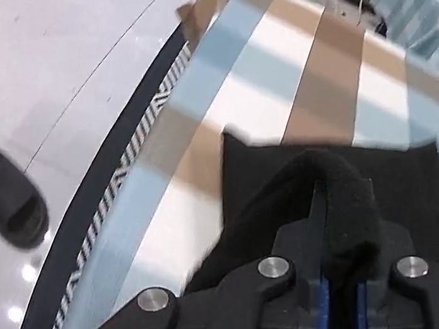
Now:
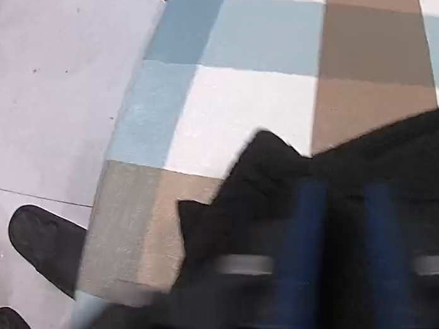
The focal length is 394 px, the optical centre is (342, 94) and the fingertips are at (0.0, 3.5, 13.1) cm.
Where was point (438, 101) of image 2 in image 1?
[352, 142]
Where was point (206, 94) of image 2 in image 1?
[228, 95]
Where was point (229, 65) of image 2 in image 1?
[243, 84]
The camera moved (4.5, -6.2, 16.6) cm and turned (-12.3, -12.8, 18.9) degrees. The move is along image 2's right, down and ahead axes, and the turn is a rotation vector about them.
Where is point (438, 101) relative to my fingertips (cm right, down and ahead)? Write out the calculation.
Same point in image 1: (352, 142)
Lens distortion: small
Without the rotation = (352, 142) rotated by (12.3, 12.8, -18.9) degrees = (442, 38)
Disparity in y = 38 - 101 = -63 px
Pixels from centre = 38 - 94 = -56 px
Depth = (focal length × move down - pixels from centre × move ahead) / disparity = (394 × (-6.2) - (-56) × 16.6) / (-63) = (-2442.8 - (-929.6)) / (-63) = -1513.2 / (-63) = 24.0 cm
Right of the camera = (x - centre x) × depth / focal length = (438 - 342) × 24.0 / 394 = 5.8 cm
Down from the camera = (y - centre y) × depth / focal length = (101 - 94) × 24.0 / 394 = 0.4 cm
Offset = (right, down, depth) - fingertips = (5.8, 0.4, 24.0) - (0.0, 3.5, 13.1) = (5.8, -3.1, 10.9) cm
Between the fingers? no
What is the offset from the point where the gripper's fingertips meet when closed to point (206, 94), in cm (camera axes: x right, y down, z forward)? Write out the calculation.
Same point in image 1: (228, 95)
Lens distortion: small
Without the rotation = (228, 95) rotated by (12.3, 12.8, -18.9) degrees = (309, 34)
Disparity in x = 309 - 206 = 103 px
Pixels from centre = 309 - 342 = -33 px
Depth = (focal length × move right - pixels from centre × move ahead) / disparity = (394 × 4.5 - (-33) × 16.6) / 103 = (1773 - (-547.8)) / 103 = 2320.8 / 103 = 22.5 cm
Right of the camera ≈ -8.1 cm
Down from the camera ≈ 0.0 cm
Offset = (right, down, depth) - fingertips = (-8.1, 0.0, 22.5) - (0.0, 3.5, 13.1) = (-8.1, -3.5, 9.4) cm
Between the fingers? no
